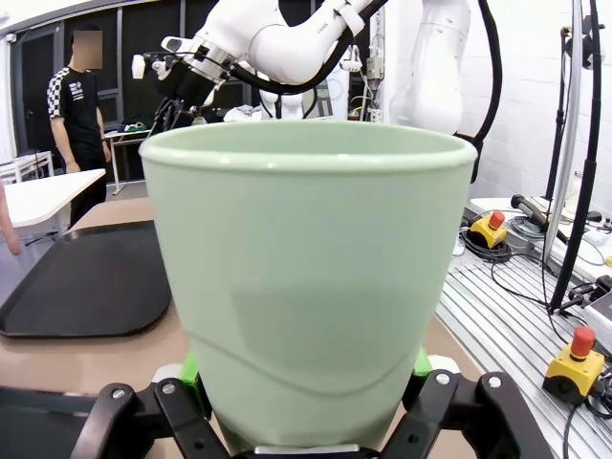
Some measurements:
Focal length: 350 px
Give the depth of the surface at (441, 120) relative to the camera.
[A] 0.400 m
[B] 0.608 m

B

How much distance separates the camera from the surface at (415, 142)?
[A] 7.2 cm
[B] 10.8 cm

B

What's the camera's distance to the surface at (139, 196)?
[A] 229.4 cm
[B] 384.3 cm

B

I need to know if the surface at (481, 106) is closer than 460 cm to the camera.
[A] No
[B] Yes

B

